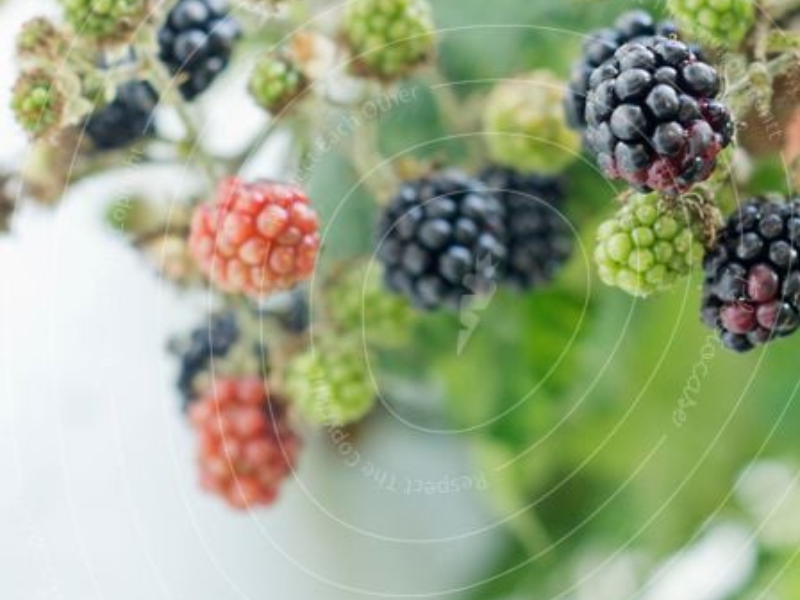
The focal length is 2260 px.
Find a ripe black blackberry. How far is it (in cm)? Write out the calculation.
Position in the image: (656, 115)
Endpoints: (641, 38), (674, 191)
Size in the image = √((674 - 641)² + (191 - 38)²) = 157 px
Real size ≈ 2.0 cm
Distance from the camera = focal length · real size / size in the image = 2260 · 2.0 / 157 = 28.8 cm
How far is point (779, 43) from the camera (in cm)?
30.3
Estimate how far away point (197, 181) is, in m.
0.332
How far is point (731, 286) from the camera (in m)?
0.294
